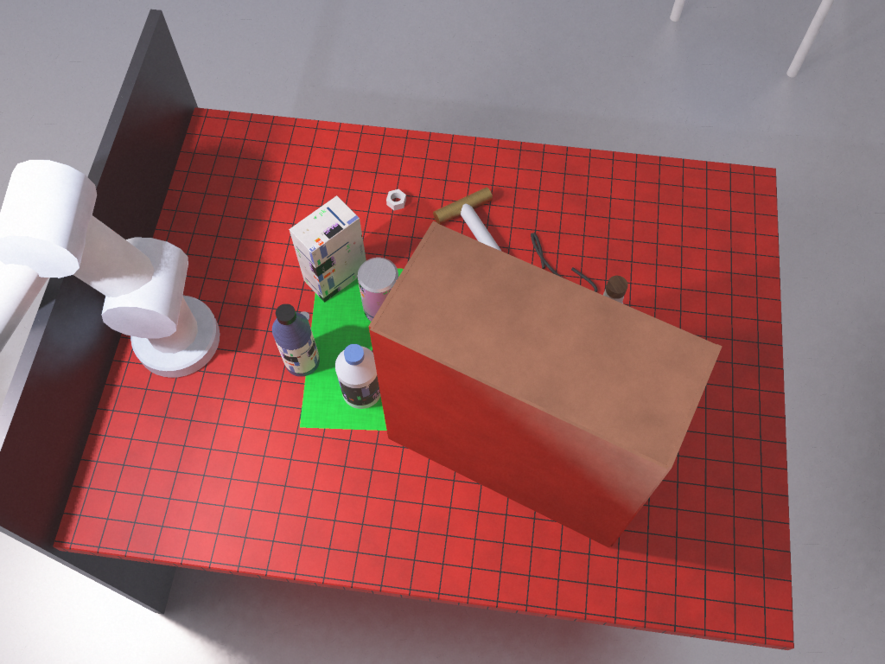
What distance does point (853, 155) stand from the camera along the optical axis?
243.9 centimetres

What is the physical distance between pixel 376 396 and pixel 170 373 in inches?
13.53

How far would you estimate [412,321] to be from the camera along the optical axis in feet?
3.566

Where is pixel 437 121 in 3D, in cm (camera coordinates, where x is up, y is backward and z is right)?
(59.0, -249.4, -1.3)

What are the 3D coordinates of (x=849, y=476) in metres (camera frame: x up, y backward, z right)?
(-0.332, -2.042, 0.935)

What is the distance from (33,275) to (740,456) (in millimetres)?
1090

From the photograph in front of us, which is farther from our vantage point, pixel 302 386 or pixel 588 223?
pixel 588 223

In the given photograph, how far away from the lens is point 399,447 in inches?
56.52

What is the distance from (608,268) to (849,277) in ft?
3.330

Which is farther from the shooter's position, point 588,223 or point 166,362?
point 588,223

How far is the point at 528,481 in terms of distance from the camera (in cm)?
127.9

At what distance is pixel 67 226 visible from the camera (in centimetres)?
115.3

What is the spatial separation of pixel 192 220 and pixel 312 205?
0.722ft

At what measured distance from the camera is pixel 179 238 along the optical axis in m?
1.610

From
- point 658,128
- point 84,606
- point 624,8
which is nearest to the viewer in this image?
point 84,606

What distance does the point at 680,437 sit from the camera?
1.020 meters

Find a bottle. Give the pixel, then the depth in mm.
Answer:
(295, 341), 1377 mm

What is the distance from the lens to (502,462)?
1263 mm
